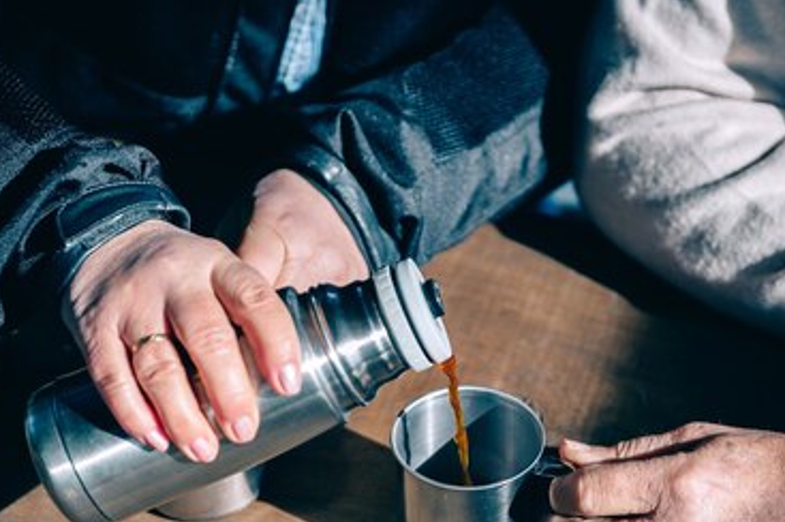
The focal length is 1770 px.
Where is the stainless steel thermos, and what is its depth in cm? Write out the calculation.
Pixel: (326, 398)
Opposite edges: (43, 484), (441, 313)
Size in the image = √((441 − 43)² + (484 − 313)²) = 433 px
True size ≈ 21.2 cm
Distance from the camera = focal length × true size / size in the image = 1770 × 21.2 / 433 = 86.7 cm
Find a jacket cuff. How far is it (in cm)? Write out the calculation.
Pixel: (90, 232)
Opposite edges: (26, 272), (165, 187)
Size in the image = √((165 − 26)² + (272 − 187)²) = 163 px
True size ≈ 8.6 cm
Distance from the camera = focal length × true size / size in the image = 1770 × 8.6 / 163 = 93.4 cm
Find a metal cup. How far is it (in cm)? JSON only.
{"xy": [441, 493], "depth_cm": 89.6}
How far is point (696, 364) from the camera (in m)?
1.109
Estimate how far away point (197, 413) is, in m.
0.853
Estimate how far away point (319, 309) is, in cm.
85.1
